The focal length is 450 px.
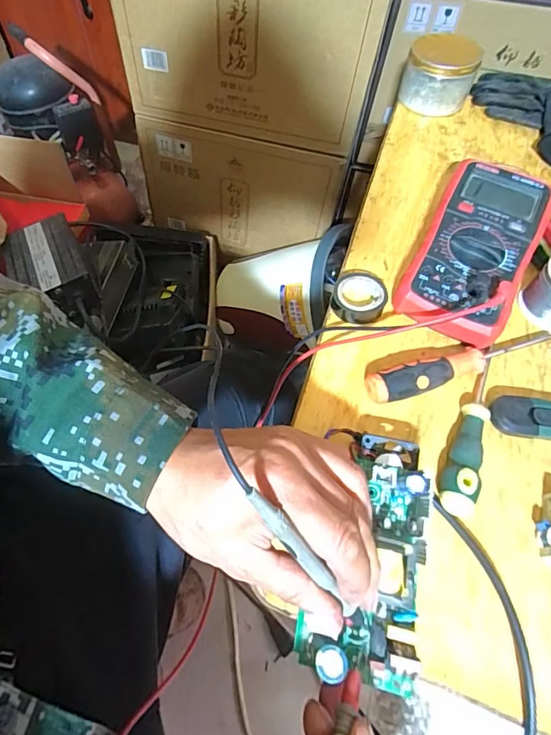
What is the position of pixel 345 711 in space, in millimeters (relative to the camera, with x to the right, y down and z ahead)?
(32, 174, 278)

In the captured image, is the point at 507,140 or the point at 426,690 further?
the point at 426,690

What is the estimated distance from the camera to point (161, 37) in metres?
0.567

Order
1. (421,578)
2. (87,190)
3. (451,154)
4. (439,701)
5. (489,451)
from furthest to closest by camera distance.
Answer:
(87,190)
(439,701)
(451,154)
(489,451)
(421,578)

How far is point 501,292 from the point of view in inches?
14.43

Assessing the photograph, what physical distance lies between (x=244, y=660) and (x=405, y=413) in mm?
590

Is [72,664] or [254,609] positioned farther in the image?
[254,609]

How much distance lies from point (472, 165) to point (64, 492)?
1.655 ft

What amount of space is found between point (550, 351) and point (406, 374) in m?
0.141

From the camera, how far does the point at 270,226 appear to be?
0.878 metres

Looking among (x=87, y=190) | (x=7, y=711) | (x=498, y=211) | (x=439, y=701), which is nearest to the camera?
(x=7, y=711)

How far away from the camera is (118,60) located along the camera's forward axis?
3.195 feet

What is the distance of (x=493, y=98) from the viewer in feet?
1.821

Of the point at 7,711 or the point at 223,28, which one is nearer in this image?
the point at 7,711

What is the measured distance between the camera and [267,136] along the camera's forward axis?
68.7 centimetres

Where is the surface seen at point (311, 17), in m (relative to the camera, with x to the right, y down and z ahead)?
(0.044, -0.448, 0.513)

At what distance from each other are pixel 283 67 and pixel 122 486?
1.934ft

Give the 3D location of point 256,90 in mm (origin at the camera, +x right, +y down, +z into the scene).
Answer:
(-32, -423, 621)

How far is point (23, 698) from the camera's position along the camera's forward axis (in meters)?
0.289

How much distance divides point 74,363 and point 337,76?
1.767 ft

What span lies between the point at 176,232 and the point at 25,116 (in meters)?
0.441

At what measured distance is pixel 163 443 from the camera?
279 mm

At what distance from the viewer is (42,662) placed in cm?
37.7
